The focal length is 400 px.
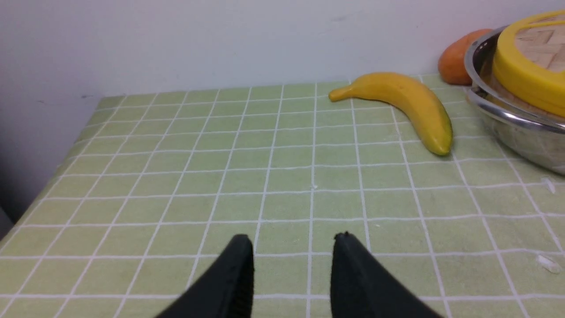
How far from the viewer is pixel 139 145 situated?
1.578ft

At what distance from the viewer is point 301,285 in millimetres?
294

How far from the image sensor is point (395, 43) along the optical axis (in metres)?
0.540

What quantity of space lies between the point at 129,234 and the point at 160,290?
7.7 cm

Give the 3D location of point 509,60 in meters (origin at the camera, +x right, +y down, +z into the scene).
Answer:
(0.203, -0.094, 0.362)

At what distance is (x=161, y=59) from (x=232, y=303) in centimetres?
54.6

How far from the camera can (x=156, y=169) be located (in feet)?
1.432

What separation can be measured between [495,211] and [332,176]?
145mm

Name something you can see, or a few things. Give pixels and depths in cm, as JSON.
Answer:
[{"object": "pot", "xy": [520, 132], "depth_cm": 33.1}]

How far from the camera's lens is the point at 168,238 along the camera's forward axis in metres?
0.347

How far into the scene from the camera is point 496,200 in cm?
34.4

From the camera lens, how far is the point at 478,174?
373 mm

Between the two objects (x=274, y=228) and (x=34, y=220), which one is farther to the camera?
(x=34, y=220)

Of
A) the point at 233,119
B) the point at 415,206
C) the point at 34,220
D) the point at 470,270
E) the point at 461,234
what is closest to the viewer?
the point at 470,270

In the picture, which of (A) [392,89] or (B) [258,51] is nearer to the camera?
(A) [392,89]

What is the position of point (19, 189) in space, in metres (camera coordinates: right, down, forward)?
(-0.494, 0.048, 0.746)

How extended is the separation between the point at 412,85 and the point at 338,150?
11.9 centimetres

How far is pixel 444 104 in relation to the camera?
48.6cm
